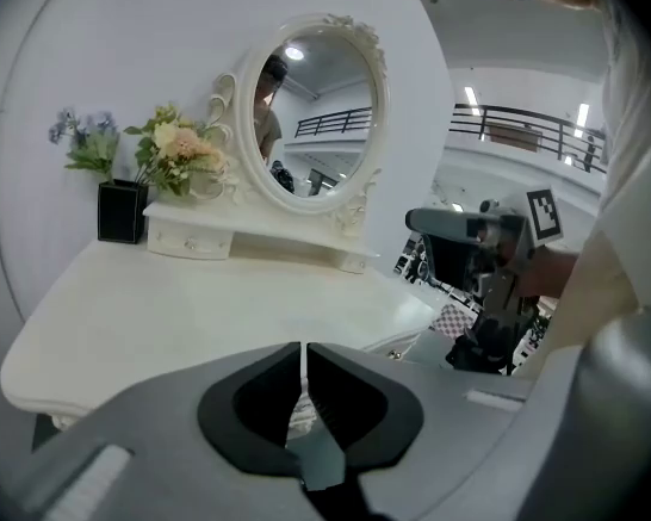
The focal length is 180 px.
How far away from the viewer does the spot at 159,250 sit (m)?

It's roughly 0.271 m from the lens.

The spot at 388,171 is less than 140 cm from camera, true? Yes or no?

Yes

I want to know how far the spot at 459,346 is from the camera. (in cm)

The spot at 459,346 sits about 109.1 cm away.

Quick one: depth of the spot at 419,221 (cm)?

It's about 19.1 cm away.

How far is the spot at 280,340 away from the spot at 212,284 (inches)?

It comes to 6.4 in.

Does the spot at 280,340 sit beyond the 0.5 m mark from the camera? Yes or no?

No

